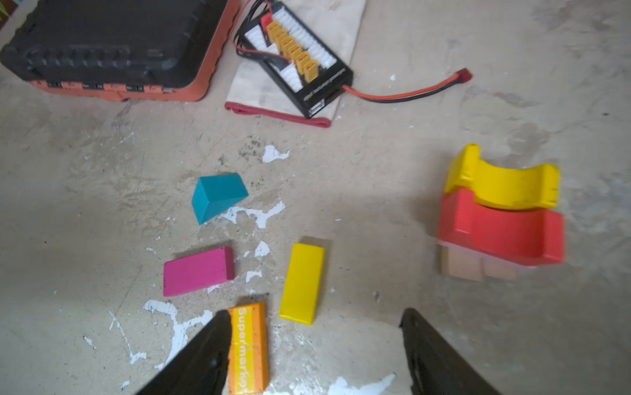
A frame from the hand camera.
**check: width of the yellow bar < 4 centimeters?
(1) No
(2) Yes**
(2) Yes

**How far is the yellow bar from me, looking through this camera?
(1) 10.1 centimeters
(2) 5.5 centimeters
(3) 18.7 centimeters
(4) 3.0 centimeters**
(3) 18.7 centimeters

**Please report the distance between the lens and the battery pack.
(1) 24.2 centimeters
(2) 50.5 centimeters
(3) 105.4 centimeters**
(1) 24.2 centimeters

